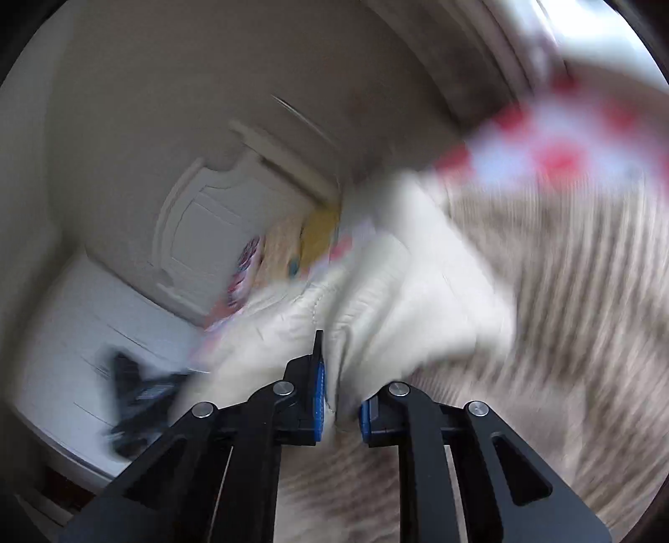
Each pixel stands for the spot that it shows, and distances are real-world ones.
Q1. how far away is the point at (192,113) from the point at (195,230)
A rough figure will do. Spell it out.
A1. sixty-eight centimetres

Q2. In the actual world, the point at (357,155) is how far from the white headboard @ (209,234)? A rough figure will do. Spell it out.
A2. ninety-two centimetres

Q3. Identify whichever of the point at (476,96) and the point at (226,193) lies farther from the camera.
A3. the point at (226,193)

